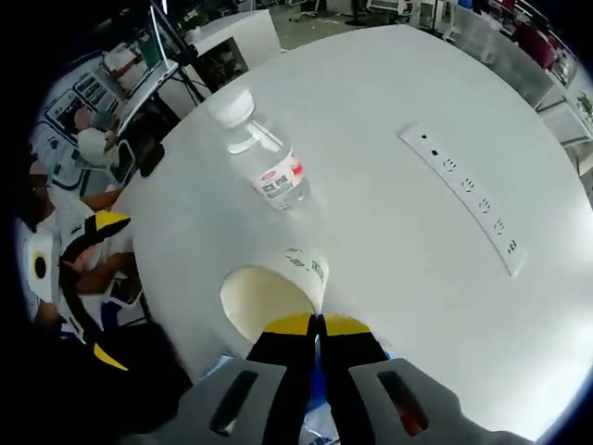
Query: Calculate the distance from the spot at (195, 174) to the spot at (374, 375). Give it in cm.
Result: 41 centimetres.
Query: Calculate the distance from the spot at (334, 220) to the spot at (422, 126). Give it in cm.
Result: 23 centimetres.
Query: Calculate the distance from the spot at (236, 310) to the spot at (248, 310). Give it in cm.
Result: 1 centimetre.
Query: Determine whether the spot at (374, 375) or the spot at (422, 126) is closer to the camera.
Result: The spot at (374, 375).
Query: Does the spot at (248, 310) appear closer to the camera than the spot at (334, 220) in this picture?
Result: Yes.
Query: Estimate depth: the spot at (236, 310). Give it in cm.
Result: 12 centimetres.
